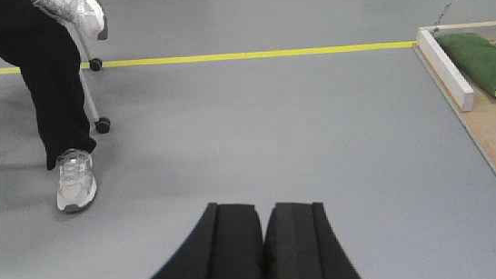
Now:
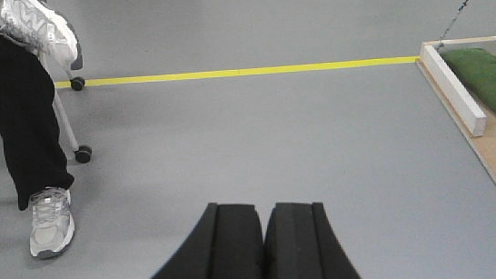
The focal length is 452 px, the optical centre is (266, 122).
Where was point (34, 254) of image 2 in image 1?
[61, 207]
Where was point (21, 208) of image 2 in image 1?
[49, 168]
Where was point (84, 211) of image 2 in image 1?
[104, 174]
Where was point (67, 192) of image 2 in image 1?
[90, 156]
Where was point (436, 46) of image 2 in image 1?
[431, 31]
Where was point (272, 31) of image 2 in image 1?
[277, 18]
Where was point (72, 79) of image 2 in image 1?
[90, 60]
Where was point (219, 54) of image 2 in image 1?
[227, 39]
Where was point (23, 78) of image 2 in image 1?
[54, 47]
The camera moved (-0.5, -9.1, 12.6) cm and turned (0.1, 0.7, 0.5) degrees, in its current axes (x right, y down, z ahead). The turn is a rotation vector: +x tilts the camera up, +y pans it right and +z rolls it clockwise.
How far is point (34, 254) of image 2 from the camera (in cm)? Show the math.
Match in image 1: (61, 207)
Lens distortion: small
With the camera's turn undone = (61, 207) rotated by (-0.1, -0.7, -0.5) degrees = (55, 210)
Disparity in y = 210 - 254 = -44 px
Pixels from centre = 210 - 122 = 88 px
Depth = (focal length * move down - pixels from centre * move ahead) / disparity = (452 * (-9.1) - 88 * 12.6) / (-44) = (-4113.2 - 1108.8) / (-44) = -5222 / (-44) = 118.7 cm
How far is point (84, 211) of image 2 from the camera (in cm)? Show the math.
Match in image 1: (104, 174)
Lens distortion: small
With the camera's turn undone = (104, 174) rotated by (-0.1, -0.7, -0.5) degrees = (98, 176)
Disparity in y = 176 - 211 = -35 px
Pixels from centre = 176 - 122 = 54 px
Depth = (focal length * move down - pixels from centre * move ahead) / disparity = (452 * (-9.1) - 54 * 12.6) / (-35) = (-4113.2 - 680.4) / (-35) = -4793.6 / (-35) = 137.0 cm
